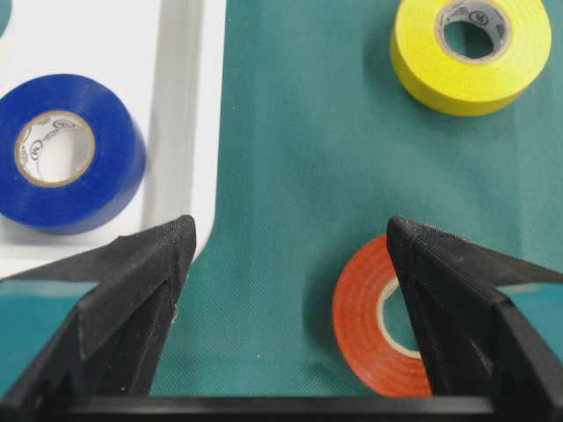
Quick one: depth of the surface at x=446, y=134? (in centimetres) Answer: 27.3
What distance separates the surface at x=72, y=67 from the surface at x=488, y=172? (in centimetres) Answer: 21.4
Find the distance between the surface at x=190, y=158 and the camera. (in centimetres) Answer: 23.5
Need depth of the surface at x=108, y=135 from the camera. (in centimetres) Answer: 25.4
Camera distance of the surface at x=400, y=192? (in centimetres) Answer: 26.7
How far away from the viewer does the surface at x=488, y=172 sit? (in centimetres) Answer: 26.8
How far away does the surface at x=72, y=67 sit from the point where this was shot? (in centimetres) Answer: 28.5
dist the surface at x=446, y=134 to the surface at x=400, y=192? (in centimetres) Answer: 3.8
